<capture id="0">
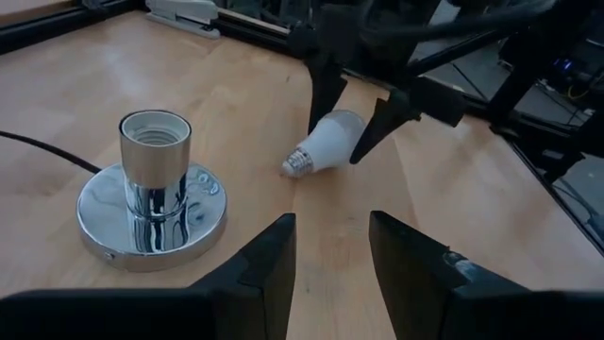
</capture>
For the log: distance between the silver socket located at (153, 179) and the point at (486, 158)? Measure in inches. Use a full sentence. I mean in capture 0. The distance separating the silver socket located at (153, 179) and the point at (486, 158) is roughly 19.1 inches.
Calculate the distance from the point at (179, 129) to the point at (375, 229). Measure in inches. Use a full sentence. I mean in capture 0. The segment joining the point at (179, 129) and the point at (375, 229) has a length of 5.7 inches.
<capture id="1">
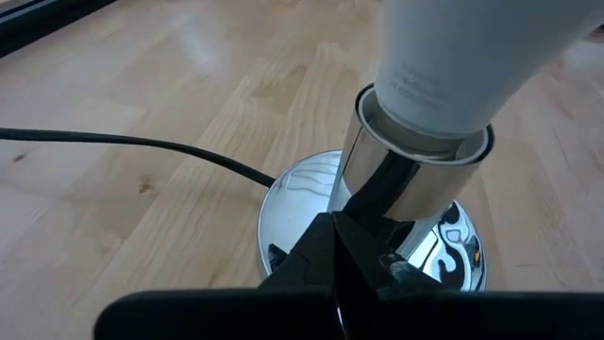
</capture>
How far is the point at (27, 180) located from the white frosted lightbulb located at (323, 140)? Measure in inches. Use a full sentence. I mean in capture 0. The distance separating the point at (27, 180) and the white frosted lightbulb located at (323, 140) is roughly 9.2 inches.
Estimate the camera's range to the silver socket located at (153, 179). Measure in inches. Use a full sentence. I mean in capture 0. Measured from the camera, the silver socket located at (153, 179) is 7.3 inches away.
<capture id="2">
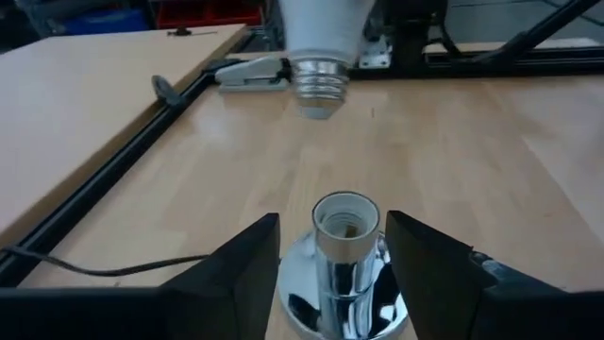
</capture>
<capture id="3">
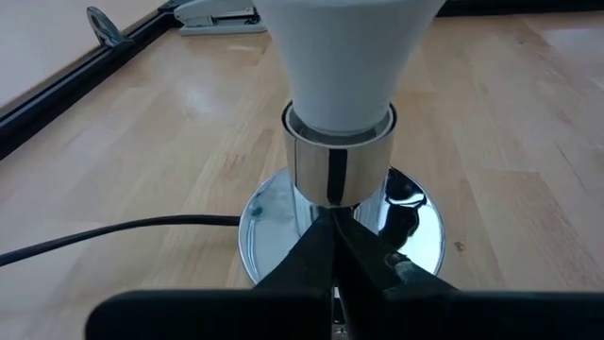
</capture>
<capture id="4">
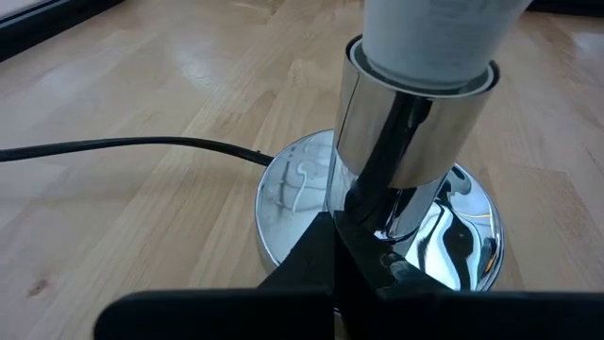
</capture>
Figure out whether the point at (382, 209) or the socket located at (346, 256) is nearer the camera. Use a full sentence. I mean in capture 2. Of the socket located at (346, 256) and the point at (382, 209), nearest the camera position is the socket located at (346, 256).
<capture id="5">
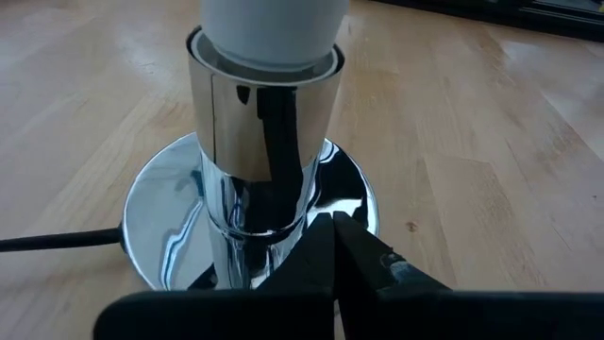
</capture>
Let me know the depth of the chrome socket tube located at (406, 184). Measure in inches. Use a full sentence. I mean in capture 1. The distance between the lens and the chrome socket tube located at (406, 184) is 3.3 inches.
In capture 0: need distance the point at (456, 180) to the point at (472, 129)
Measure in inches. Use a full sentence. Between the point at (456, 180) and the point at (472, 129), the distance is 8.5 inches.
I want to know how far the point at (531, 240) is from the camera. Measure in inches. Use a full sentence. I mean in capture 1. The distance between the lens and the point at (531, 240) is 6.2 inches.
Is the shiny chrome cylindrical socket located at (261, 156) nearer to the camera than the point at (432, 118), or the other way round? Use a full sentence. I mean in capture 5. In the comparison between the point at (432, 118) and the shiny chrome cylindrical socket located at (261, 156), the closer to the camera is the shiny chrome cylindrical socket located at (261, 156).
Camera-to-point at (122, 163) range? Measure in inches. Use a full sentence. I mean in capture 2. The camera is separated from the point at (122, 163) by 14.3 inches.
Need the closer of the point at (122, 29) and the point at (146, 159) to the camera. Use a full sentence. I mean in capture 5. Of the point at (122, 29) and the point at (146, 159), the lower depth value goes to the point at (146, 159).
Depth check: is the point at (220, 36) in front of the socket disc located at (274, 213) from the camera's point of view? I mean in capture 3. No.
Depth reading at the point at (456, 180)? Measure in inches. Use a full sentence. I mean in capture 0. The camera sees the point at (456, 180) at a depth of 15.7 inches.
